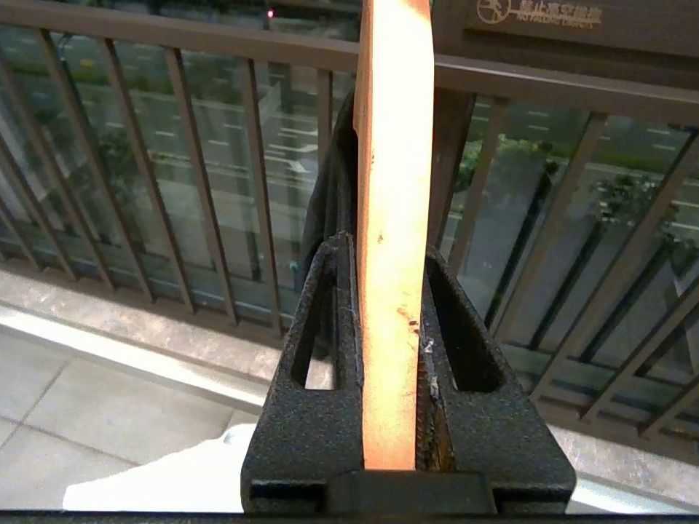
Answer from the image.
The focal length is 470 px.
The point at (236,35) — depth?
662 millimetres.
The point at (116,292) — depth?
1333 millimetres.
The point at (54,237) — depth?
1241 millimetres.
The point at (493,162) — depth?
723 millimetres.
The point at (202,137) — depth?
865 millimetres.
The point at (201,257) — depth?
1151 millimetres.
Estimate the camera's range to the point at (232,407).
1443 millimetres.
